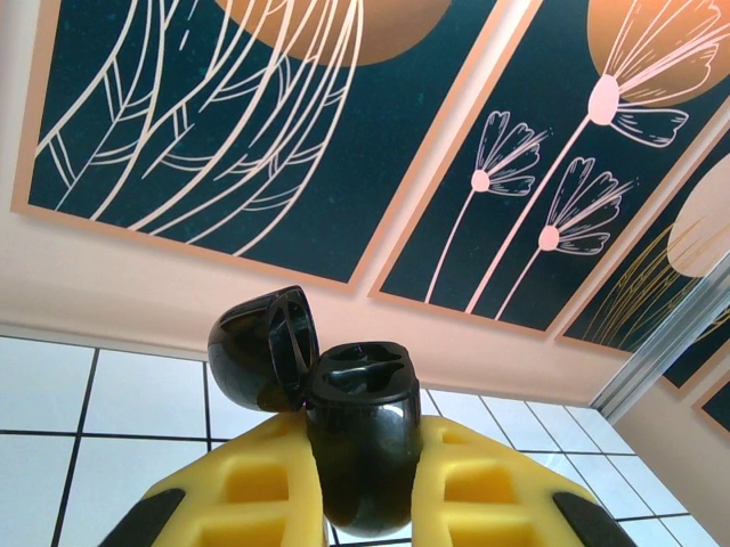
the patterned back wall @ (343,138)/pixel (631,186) closer to camera ... The patterned back wall @ (343,138).
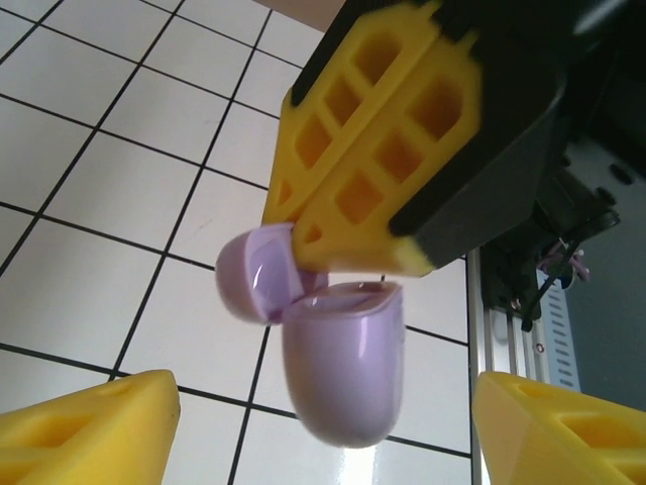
the lid @ (257,286)/the tiled floor @ (112,182) closer to camera ... The lid.
